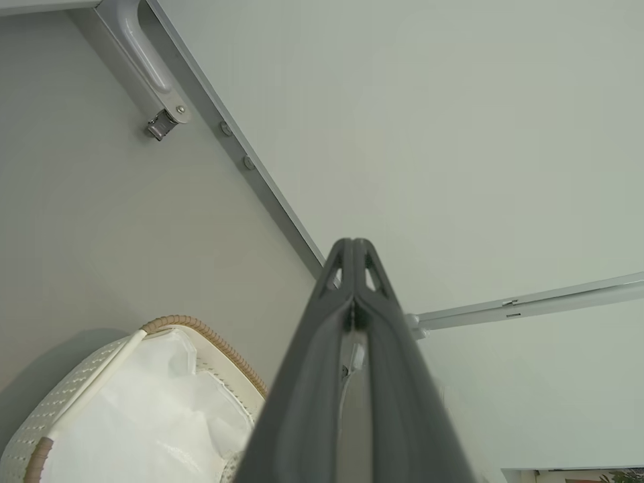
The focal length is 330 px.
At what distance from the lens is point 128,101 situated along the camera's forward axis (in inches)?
23.16

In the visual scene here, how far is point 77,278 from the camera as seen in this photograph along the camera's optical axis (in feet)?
1.51

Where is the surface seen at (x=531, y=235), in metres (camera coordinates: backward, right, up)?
(-0.680, 0.457, 0.012)

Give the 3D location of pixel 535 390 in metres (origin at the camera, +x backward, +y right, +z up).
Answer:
(-0.992, 0.676, -0.474)

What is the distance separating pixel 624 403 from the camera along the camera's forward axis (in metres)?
0.93

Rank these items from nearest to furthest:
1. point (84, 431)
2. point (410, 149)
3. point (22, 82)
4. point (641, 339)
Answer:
point (84, 431) < point (22, 82) < point (410, 149) < point (641, 339)

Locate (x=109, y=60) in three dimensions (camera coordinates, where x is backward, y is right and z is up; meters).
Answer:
(-0.570, -0.370, 0.315)

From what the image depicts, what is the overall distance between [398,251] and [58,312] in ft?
2.10

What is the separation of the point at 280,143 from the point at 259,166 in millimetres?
83

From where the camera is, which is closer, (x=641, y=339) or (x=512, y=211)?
(x=512, y=211)

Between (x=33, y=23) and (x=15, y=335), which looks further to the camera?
(x=33, y=23)

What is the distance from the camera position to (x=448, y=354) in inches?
39.00

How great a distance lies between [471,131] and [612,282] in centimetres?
51.9

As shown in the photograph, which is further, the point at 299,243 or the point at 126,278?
the point at 299,243

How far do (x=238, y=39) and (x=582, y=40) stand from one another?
22.45 inches

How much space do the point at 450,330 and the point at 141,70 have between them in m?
0.94

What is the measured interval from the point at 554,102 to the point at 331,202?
1.531 ft

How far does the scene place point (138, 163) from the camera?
1.889 ft

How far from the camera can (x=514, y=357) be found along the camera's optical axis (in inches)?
36.35

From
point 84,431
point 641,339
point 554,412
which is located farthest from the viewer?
point 554,412

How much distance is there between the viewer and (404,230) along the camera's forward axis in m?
0.75

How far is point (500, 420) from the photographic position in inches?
44.74

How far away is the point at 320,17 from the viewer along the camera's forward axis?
535 millimetres
